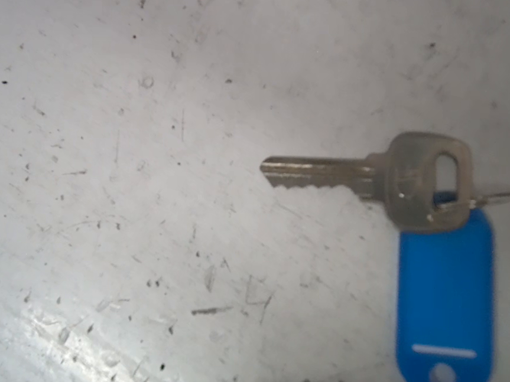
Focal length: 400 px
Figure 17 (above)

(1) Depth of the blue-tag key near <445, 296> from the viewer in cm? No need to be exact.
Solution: 10 cm.
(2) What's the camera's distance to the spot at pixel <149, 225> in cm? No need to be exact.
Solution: 12 cm.
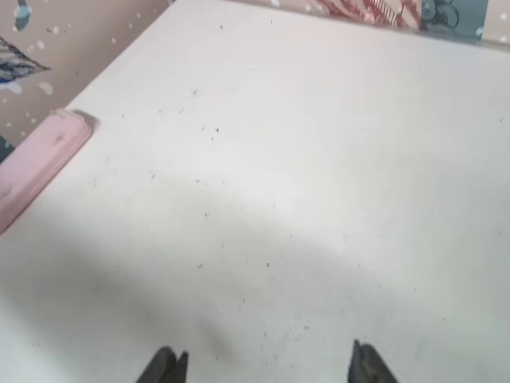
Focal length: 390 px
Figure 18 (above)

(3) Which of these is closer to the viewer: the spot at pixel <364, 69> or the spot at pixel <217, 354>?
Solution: The spot at pixel <217, 354>.
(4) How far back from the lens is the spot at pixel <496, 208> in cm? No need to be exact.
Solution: 39 cm.
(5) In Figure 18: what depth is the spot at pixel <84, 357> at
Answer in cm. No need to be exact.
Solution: 45 cm.
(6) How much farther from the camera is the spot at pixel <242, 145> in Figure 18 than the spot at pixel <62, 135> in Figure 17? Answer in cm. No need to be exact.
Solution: 41 cm.
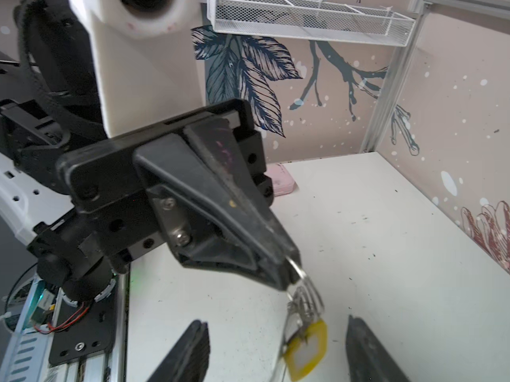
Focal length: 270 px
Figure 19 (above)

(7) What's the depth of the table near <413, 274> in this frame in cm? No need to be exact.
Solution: 50 cm.
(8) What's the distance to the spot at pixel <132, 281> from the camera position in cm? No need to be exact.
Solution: 46 cm.
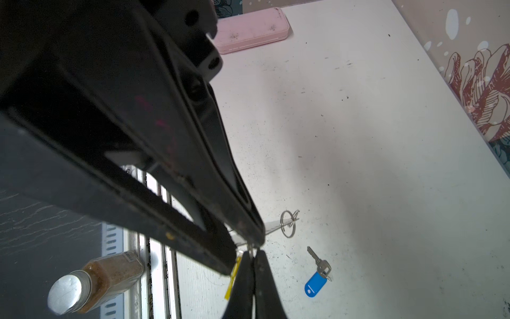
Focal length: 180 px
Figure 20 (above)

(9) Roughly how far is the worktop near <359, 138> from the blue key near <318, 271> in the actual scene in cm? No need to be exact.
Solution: 28 cm.
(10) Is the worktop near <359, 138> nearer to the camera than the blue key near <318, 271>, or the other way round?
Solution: The blue key.
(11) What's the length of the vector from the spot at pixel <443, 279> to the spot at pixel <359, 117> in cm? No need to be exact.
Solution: 33 cm.
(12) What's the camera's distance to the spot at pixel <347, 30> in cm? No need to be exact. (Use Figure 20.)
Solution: 51 cm.
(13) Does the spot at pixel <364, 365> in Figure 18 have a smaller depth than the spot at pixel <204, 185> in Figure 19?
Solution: Yes.
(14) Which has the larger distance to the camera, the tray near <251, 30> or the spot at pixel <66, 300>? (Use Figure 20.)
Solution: The tray near <251, 30>.
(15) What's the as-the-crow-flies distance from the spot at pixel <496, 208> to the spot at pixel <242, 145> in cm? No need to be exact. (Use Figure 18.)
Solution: 31 cm.
